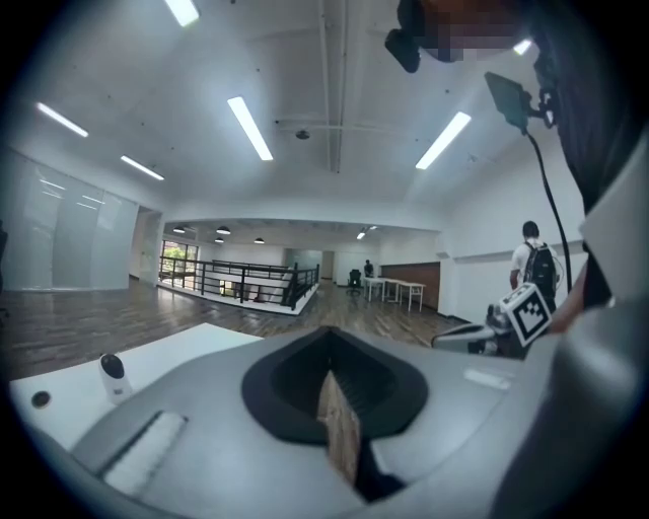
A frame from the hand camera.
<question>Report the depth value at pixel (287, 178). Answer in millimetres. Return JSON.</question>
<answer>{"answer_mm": 3234}</answer>
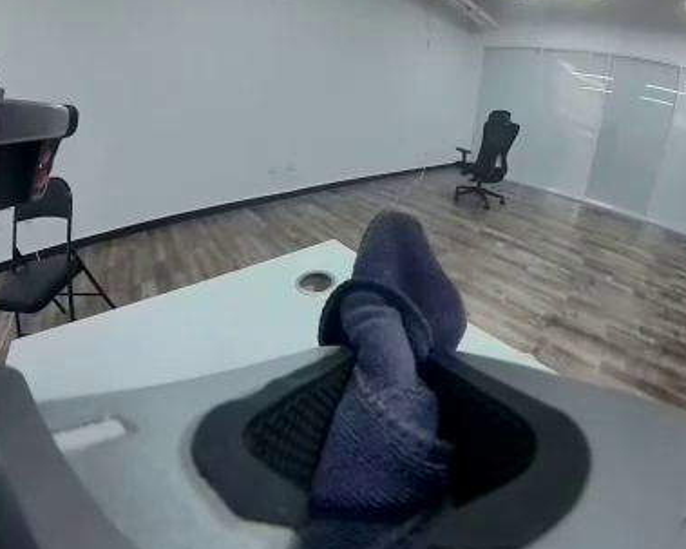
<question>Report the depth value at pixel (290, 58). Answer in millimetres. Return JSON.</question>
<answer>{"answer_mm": 2154}</answer>
